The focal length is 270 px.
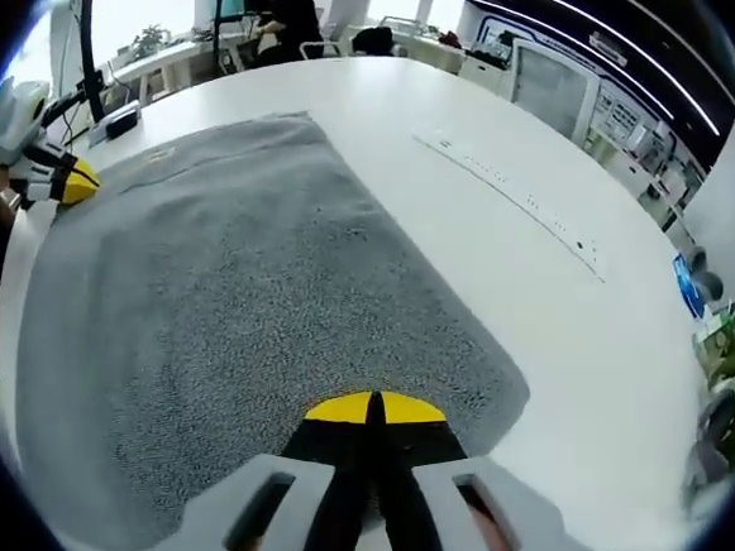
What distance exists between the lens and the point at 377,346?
0.425ft

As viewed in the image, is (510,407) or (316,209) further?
(316,209)

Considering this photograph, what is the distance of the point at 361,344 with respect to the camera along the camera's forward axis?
12.9 cm

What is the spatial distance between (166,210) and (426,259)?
0.201 metres

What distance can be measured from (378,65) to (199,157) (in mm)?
597

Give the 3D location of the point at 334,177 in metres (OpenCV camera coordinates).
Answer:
(-0.027, -0.080, 0.207)

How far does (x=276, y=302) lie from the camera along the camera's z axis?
13.5 cm

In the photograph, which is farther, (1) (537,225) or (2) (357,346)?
(1) (537,225)

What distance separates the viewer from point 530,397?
0.130 metres

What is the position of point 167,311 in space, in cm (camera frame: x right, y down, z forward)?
(-11.2, 2.0, 11.9)

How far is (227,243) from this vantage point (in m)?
0.151

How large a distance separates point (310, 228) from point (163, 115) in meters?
0.381

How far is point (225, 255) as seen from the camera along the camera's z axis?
14.6cm

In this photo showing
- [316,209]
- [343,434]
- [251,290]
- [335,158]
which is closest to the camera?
[343,434]

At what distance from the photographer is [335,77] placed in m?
0.414

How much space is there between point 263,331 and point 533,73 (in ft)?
3.853

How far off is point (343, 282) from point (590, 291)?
0.233m

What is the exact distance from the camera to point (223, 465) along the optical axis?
83 millimetres

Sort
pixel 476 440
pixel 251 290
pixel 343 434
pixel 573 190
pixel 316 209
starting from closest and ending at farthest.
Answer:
pixel 343 434 → pixel 476 440 → pixel 251 290 → pixel 316 209 → pixel 573 190

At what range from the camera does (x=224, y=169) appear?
199mm

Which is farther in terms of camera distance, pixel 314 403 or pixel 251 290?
pixel 251 290

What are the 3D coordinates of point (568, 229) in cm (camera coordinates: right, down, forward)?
(23.3, -5.3, 24.3)

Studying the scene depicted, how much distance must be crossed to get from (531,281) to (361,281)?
0.453 ft
